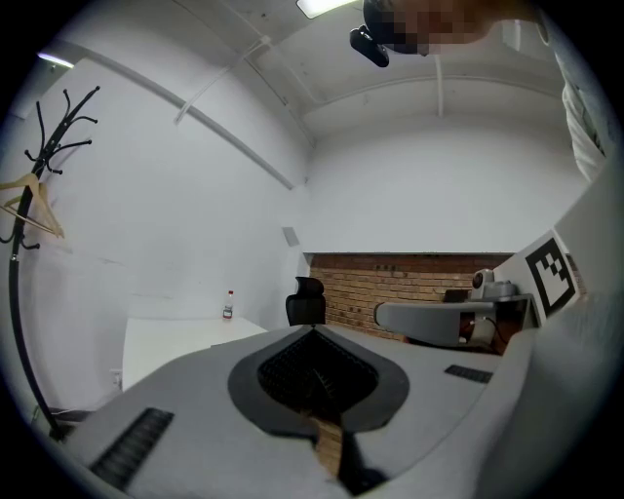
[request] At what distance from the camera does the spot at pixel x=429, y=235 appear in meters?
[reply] Close to 1.02 meters.
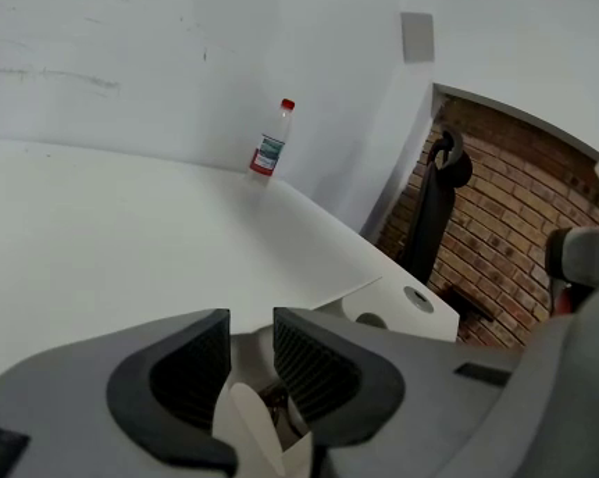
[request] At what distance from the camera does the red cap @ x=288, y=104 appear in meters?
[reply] Close to 0.45 meters.
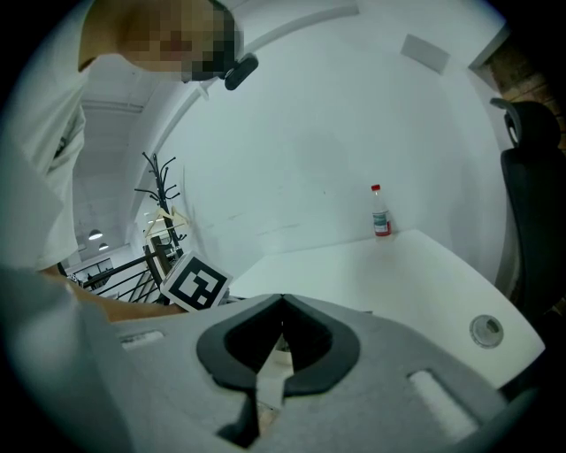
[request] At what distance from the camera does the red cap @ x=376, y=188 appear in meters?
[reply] Close to 0.43 meters.
